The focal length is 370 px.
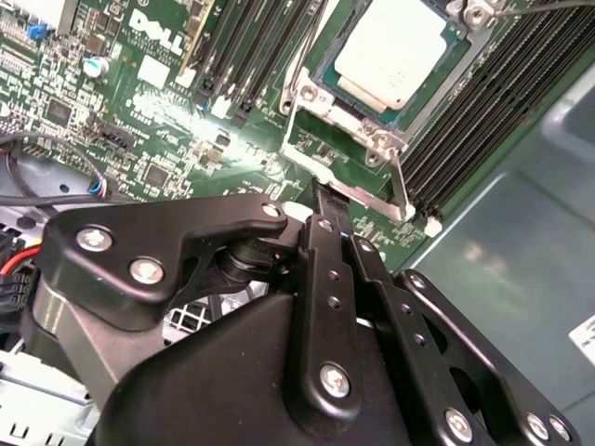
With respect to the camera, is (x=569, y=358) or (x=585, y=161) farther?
(x=585, y=161)

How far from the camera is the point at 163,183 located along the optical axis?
0.214 m

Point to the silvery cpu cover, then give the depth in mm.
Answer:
(390, 56), 174 mm

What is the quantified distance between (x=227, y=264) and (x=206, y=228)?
0.023 m

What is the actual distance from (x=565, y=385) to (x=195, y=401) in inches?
5.40

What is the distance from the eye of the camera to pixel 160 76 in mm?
185

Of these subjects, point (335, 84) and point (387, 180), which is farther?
point (387, 180)

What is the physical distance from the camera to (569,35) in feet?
0.571

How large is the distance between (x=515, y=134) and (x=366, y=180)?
84 mm

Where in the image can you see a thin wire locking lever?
[402,181]

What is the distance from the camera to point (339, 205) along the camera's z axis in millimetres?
159

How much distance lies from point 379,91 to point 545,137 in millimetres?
91

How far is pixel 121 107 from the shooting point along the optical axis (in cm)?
19.2

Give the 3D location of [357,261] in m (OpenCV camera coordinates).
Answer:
(0.020, 0.014, 0.121)

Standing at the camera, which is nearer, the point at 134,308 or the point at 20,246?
the point at 134,308

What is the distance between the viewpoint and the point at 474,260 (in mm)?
195

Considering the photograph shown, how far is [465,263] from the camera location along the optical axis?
0.200 meters

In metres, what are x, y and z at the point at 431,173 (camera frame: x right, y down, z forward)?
(0.077, -0.027, 0.208)

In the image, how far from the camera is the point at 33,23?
0.169 m
